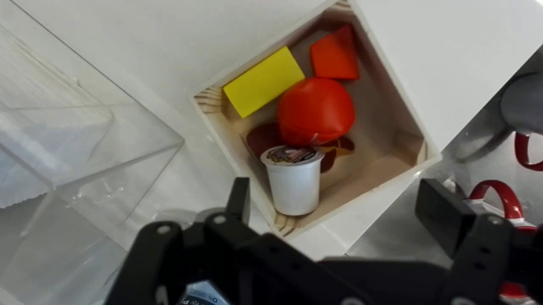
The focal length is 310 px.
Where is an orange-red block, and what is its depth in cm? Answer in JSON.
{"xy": [335, 53], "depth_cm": 22.5}
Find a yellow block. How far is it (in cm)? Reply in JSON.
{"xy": [264, 81], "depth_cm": 24.2}
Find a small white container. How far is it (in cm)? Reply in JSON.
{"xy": [295, 186], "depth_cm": 23.0}
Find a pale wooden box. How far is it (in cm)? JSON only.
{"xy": [375, 176], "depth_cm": 24.4}
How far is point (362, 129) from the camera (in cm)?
27.0
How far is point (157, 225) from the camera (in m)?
0.107
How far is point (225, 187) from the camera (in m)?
0.294
